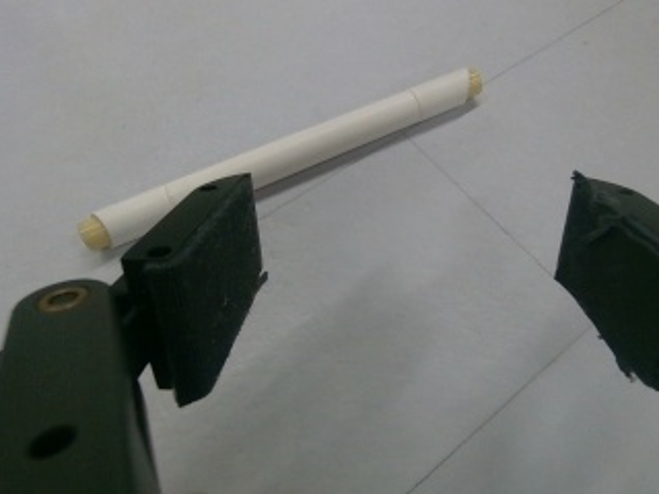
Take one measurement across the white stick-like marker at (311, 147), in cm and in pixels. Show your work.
True size ≈ 14.7 cm
Endpoints: (81, 238), (480, 82)
Apparent size = sqrt((480 - 81)^2 + (238 - 82)^2) = 428 px
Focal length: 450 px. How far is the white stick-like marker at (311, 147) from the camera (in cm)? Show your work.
Depth = focal length * true size / apparent size = 450 * 14.7 / 428 = 15.5 cm
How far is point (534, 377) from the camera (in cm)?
12.6
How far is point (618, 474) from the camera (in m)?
0.114
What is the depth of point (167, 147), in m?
0.164
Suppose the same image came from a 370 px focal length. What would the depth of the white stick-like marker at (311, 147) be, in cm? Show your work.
Depth = focal length * true size / apparent size = 370 * 14.7 / 428 = 12.7 cm
